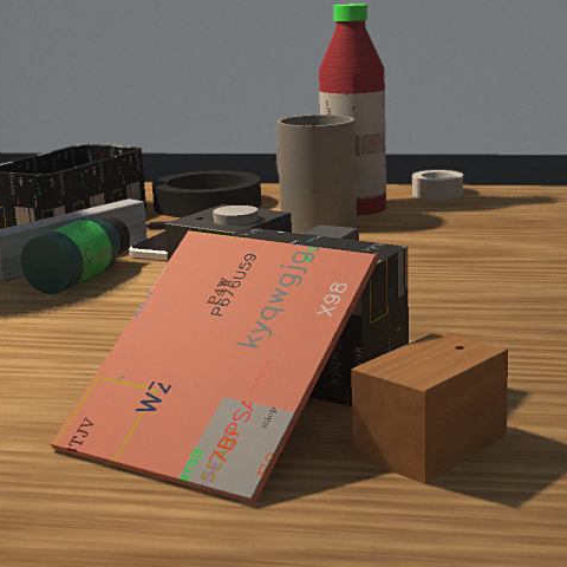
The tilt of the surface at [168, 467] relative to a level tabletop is 34 deg.
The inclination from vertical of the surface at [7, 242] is 0 deg.
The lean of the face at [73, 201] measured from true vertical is 0 deg.
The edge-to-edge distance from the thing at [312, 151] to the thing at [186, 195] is 29 mm.
